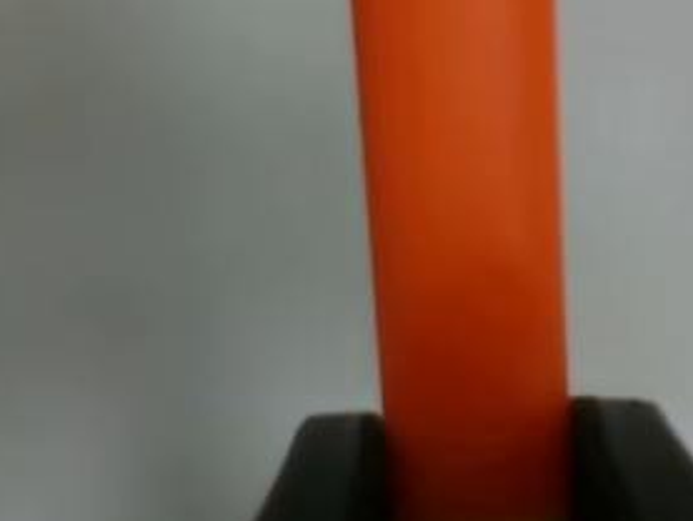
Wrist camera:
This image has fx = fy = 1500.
The spot at (479,88) lies at roughly 10 cm from the camera.
In this image, the depth of the spot at (31,101) is roughly 22 cm.
From where the picture was taken, the spot at (261,314) is about 22 cm away.
